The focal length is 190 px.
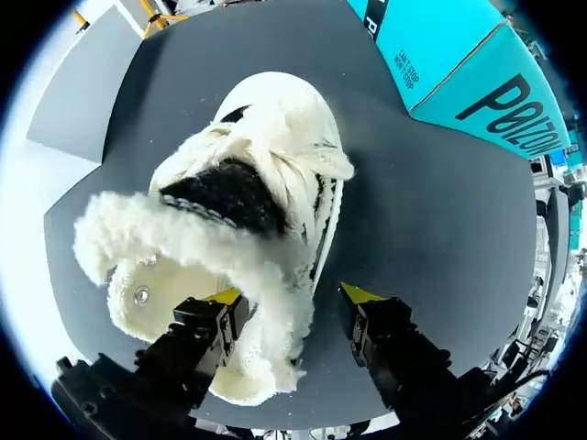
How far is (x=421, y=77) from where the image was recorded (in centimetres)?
10.9

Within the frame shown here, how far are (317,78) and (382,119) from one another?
0.243 ft

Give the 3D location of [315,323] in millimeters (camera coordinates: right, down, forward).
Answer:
(18, 89, 147)

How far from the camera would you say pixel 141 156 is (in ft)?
0.499

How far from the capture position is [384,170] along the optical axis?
0.494 feet

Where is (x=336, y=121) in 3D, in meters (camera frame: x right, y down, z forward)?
(0.036, -0.084, 0.151)

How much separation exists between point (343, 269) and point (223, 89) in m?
0.204

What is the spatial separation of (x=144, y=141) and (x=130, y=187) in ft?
0.172

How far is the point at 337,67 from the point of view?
153mm

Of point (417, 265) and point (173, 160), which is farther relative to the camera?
point (417, 265)

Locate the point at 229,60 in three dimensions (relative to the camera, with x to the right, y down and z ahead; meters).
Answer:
(-0.073, -0.177, 0.155)

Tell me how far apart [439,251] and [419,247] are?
0.029 metres

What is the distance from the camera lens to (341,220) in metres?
0.150

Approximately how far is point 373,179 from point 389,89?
0.108 metres

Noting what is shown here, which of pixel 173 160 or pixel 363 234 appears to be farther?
pixel 363 234

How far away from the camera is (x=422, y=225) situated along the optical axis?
0.149m

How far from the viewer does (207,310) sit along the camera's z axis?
66 millimetres

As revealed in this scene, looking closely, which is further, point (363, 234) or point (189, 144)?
point (363, 234)

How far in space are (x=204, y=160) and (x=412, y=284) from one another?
0.184 metres

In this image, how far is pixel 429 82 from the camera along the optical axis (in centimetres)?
10.3

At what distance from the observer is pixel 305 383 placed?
14.5cm
